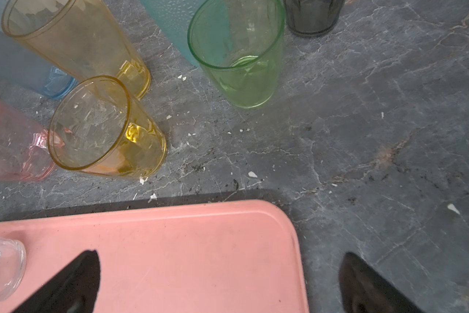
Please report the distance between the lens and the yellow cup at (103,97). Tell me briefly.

In camera coordinates, the yellow cup at (103,97) has a depth of 24.0 cm.

